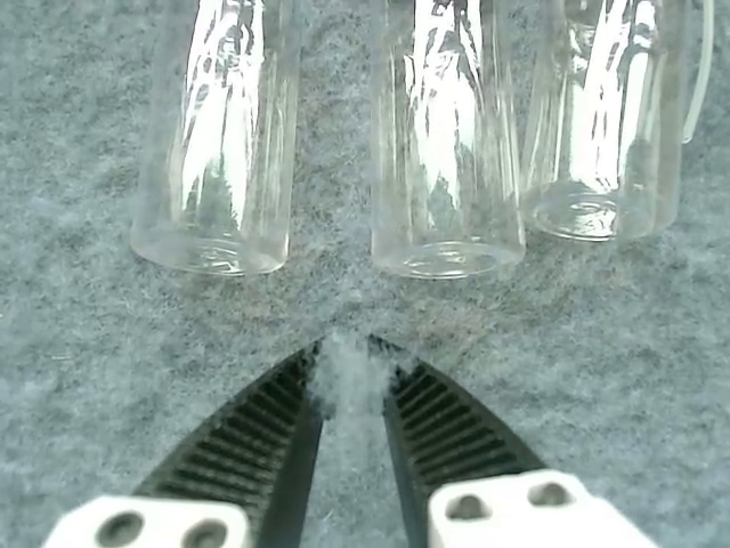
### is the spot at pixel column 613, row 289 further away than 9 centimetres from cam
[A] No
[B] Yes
B

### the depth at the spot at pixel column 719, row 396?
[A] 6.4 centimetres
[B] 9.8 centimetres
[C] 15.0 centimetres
C

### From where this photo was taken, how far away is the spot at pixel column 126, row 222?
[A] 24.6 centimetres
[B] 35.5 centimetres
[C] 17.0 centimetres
C

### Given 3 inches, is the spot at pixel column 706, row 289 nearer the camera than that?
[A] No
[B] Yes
A

